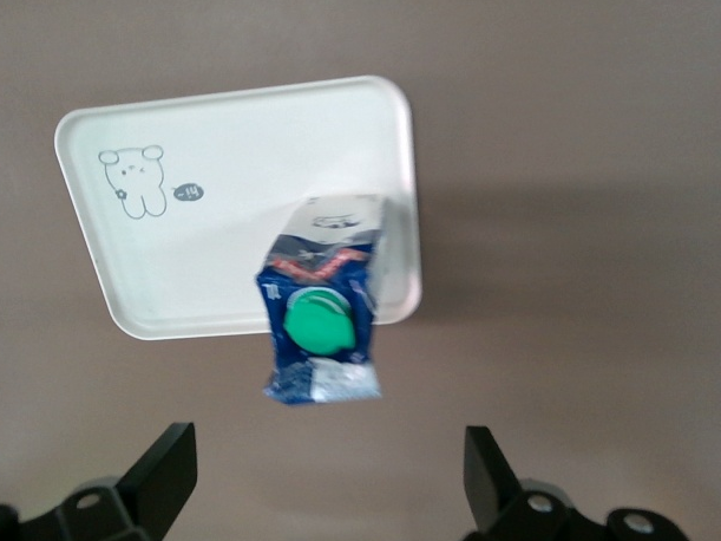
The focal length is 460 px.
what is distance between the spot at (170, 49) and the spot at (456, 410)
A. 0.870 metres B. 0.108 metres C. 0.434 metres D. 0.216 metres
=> C
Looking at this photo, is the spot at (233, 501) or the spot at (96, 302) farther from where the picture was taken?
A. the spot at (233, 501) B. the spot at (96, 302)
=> A
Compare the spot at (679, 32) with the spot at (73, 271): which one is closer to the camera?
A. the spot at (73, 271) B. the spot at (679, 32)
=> B
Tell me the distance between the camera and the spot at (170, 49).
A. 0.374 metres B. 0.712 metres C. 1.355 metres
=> A
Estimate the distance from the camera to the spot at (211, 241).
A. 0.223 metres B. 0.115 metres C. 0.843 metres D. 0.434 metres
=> D
